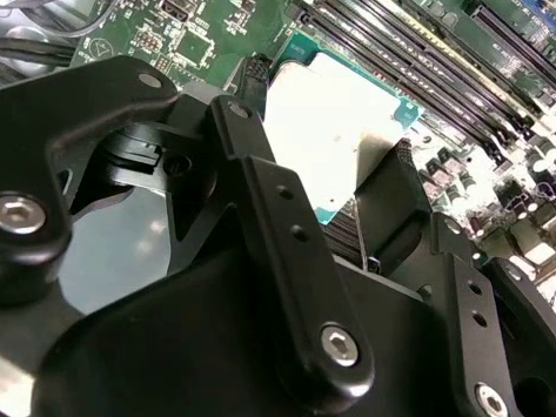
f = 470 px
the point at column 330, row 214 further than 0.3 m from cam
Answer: no
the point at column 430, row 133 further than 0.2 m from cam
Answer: yes
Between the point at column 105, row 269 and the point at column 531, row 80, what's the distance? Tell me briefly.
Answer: roughly 0.266 m
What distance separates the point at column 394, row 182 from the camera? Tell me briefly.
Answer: Around 0.146 m.
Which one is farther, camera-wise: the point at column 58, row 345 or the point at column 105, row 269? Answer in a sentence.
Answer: The point at column 105, row 269 is further.
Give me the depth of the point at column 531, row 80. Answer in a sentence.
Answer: It's about 0.251 m away.
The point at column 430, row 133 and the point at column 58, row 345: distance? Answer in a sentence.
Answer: My estimate is 0.251 m.
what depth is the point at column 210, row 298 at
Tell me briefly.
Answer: 0.074 m, roughly.
